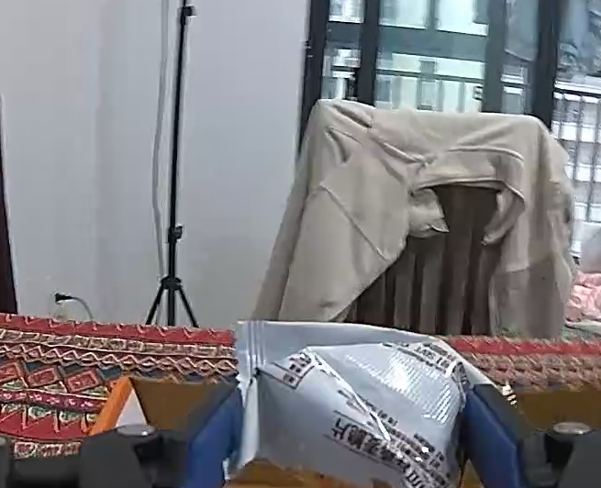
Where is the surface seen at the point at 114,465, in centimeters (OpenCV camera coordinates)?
(-2.7, 3.2, 9.2)

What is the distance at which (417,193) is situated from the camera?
122.5cm

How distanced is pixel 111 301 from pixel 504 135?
1.223 metres

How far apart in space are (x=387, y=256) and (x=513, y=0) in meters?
1.271

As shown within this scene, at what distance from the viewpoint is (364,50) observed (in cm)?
198.9

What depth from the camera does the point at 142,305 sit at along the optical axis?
1.933 meters

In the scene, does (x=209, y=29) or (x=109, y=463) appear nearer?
(x=109, y=463)

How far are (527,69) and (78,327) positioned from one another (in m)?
1.817

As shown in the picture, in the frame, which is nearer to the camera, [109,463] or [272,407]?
[109,463]

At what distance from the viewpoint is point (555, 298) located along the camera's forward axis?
1.186m

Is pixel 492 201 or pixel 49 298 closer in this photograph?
pixel 492 201

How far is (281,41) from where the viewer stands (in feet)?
6.079

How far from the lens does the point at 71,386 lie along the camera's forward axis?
53.5cm

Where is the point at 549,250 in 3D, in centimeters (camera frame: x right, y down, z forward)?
(44.4, 1.3, 117.8)

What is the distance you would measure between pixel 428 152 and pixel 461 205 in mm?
116

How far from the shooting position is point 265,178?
6.236ft

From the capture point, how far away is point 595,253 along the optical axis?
370.8 centimetres

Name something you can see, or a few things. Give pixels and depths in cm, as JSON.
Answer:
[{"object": "beige jacket", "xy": [427, 208], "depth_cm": 122.5}, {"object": "silver-white snack packet", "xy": [363, 428], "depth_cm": 13.0}, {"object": "lamp stand", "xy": [181, 65], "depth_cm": 169.5}]
